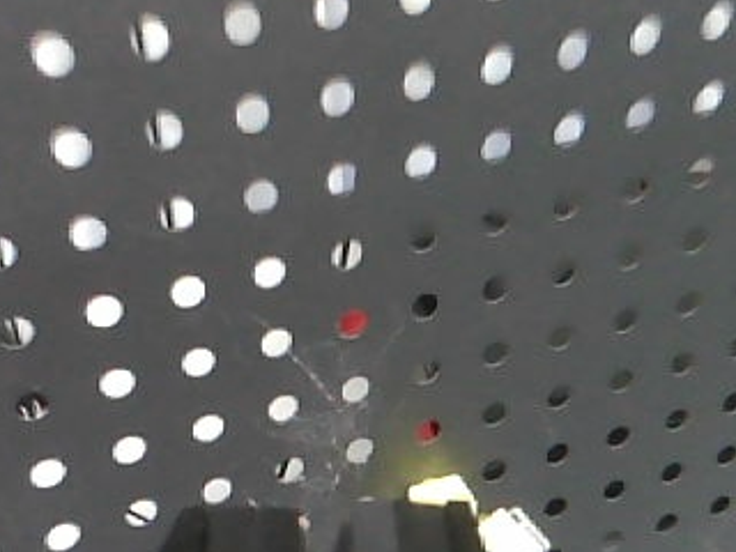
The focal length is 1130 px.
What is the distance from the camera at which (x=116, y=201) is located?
196 millimetres

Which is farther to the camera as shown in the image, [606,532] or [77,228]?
[606,532]

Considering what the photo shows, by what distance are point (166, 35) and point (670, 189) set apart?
0.110m

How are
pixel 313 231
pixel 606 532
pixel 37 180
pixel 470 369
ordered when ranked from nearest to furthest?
1. pixel 37 180
2. pixel 313 231
3. pixel 470 369
4. pixel 606 532

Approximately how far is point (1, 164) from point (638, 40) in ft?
0.395

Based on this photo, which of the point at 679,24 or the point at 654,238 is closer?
the point at 679,24

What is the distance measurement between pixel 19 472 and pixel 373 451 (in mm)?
72

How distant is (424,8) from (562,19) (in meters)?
0.027

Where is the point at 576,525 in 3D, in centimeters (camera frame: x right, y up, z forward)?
(4.9, -5.9, 27.2)

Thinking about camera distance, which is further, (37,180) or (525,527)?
(525,527)

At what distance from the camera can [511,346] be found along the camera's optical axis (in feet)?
0.790

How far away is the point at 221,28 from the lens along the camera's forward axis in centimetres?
18.9

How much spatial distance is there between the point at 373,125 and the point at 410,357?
52mm

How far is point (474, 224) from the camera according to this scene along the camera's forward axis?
0.734 feet

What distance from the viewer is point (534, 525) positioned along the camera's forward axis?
0.266 m

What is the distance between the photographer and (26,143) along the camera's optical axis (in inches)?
7.32

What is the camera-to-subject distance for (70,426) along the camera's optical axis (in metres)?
0.211

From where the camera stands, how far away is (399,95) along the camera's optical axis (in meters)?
0.206

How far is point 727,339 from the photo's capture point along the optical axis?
10.36 inches

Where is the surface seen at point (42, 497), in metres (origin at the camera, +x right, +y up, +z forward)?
(-0.062, -0.042, 0.216)

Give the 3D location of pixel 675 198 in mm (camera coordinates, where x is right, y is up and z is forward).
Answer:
(64, 16, 240)

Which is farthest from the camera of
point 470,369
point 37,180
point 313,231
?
point 470,369

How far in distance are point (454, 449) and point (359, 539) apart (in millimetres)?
148
